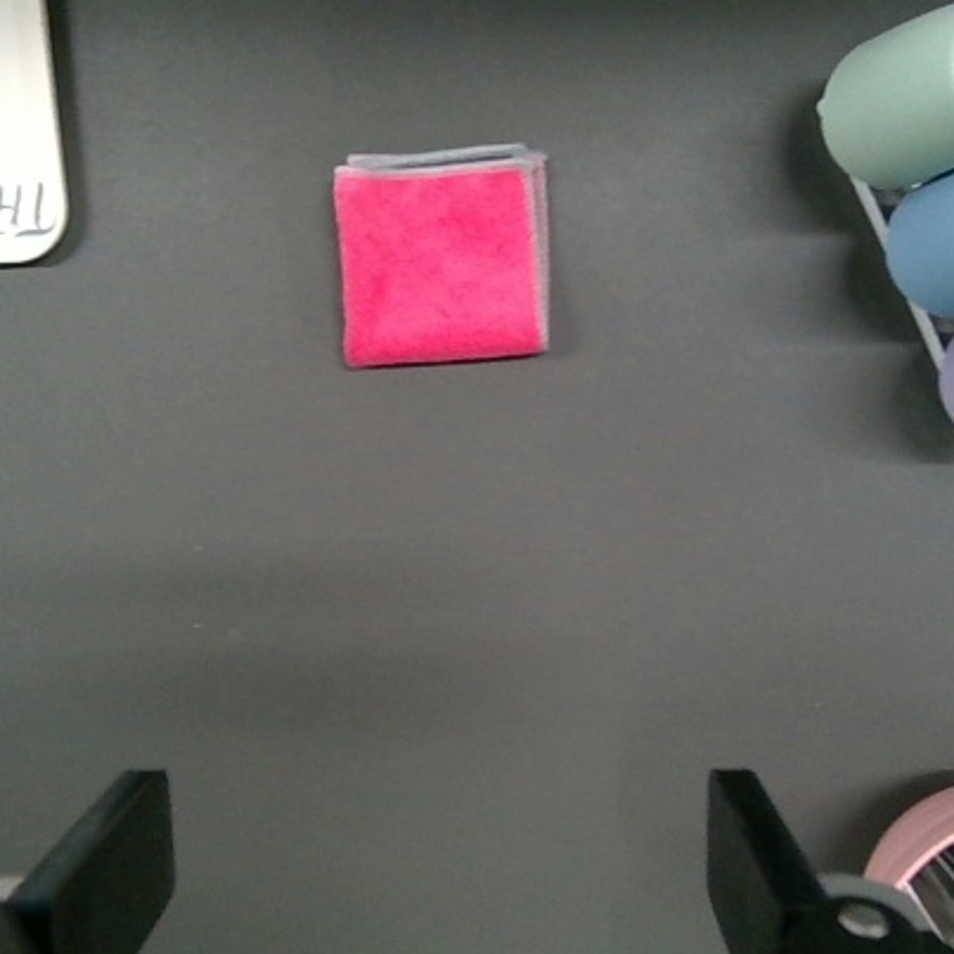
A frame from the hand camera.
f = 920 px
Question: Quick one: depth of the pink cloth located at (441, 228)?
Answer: 0.524 meters.

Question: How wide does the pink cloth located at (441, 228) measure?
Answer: 0.119 meters.

